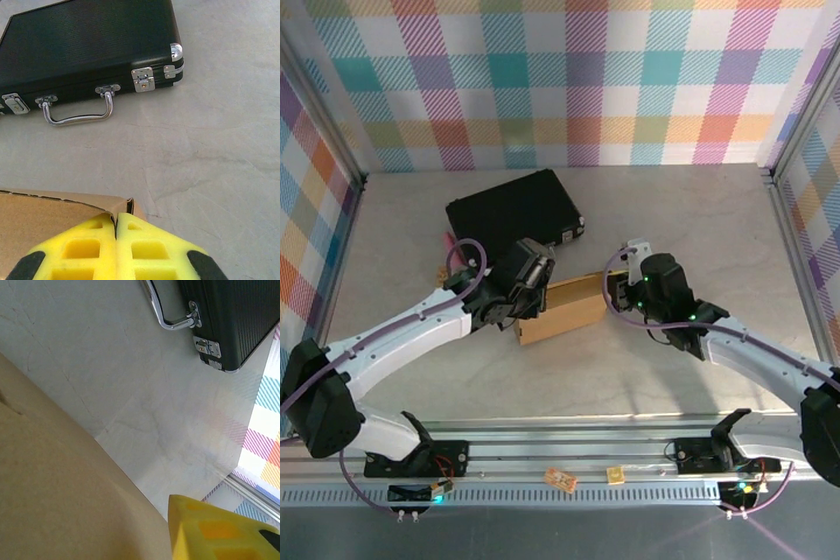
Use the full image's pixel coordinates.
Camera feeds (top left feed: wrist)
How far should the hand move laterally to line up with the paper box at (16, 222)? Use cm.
left: 4.6 cm
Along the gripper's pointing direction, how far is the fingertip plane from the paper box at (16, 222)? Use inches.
0.4 in
